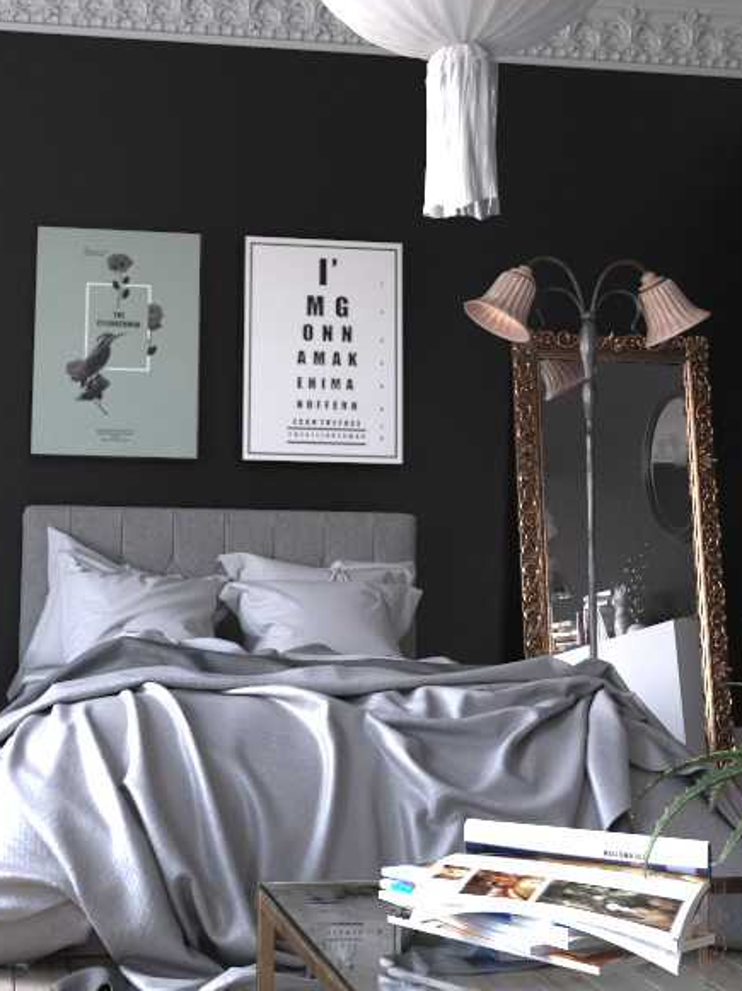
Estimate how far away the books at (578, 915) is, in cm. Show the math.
Edge pixels: (410, 895), (690, 929)
Real span ≈ 36.5 cm
Apparent span = √((690 − 410)² + (929 − 895)²) = 282 px
Focal length ≈ 1510 px
Depth = focal length × real span ÷ apparent span = 1510 × 36.5 ÷ 282 = 195.4 cm
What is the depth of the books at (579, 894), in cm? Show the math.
Edge pixels: (412, 909), (710, 936)
Real span ≈ 37.8 cm
Apparent span = √((710 − 412)² + (936 − 909)²) = 299 px
Depth = focal length × real span ÷ apparent span = 1510 × 37.8 ÷ 299 = 190.9 cm
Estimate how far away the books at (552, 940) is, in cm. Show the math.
Edge pixels: (398, 911), (677, 970)
Real span ≈ 36.4 cm
Apparent span = √((677 − 398)² + (970 − 911)²) = 285 px
Depth = focal length × real span ÷ apparent span = 1510 × 36.4 ÷ 285 = 192.9 cm
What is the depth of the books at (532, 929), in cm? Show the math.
Edge pixels: (398, 912), (676, 952)
Real span ≈ 36.7 cm
Apparent span = √((676 − 398)² + (952 − 912)²) = 281 px
Depth = focal length × real span ÷ apparent span = 1510 × 36.7 ÷ 281 = 197.2 cm
